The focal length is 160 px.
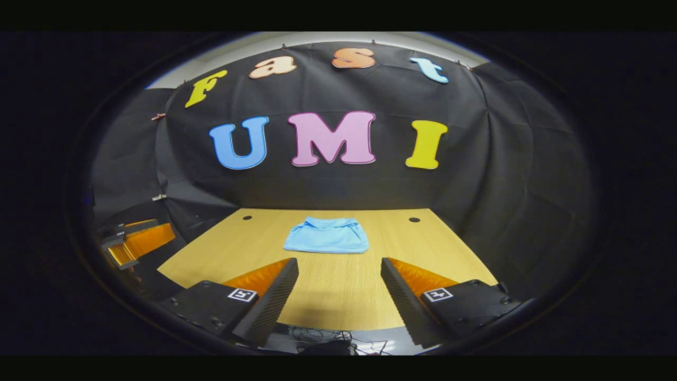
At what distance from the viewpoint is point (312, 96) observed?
459 millimetres

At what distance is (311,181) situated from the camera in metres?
0.725

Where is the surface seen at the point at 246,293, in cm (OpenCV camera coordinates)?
(-5.5, 6.1, 6.7)

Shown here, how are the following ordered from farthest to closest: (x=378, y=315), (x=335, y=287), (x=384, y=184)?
(x=384, y=184), (x=335, y=287), (x=378, y=315)

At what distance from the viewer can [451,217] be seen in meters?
0.747

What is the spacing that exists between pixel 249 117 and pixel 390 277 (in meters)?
0.742

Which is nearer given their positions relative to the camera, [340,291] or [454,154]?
[340,291]

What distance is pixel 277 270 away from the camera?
0.385 feet

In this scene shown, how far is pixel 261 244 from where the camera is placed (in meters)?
0.542

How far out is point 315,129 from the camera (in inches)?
22.12

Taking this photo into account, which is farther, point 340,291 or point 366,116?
point 366,116

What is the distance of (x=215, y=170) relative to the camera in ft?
2.114

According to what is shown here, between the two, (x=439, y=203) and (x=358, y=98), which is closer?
(x=358, y=98)

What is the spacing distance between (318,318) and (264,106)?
80.8cm

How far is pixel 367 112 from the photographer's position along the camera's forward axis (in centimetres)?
50.9

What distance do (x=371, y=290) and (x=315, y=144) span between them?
61.2cm

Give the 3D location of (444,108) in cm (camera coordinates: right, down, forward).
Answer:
(46.2, -47.4, 43.7)

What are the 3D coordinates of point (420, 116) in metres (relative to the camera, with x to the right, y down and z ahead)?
(0.340, -0.410, 0.493)

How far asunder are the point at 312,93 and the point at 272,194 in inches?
22.97

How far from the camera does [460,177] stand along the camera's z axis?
634 millimetres

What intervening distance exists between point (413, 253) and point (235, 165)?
0.895m

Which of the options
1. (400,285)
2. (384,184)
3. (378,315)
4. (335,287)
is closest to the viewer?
(400,285)

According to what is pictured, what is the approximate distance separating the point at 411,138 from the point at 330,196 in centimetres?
48.9
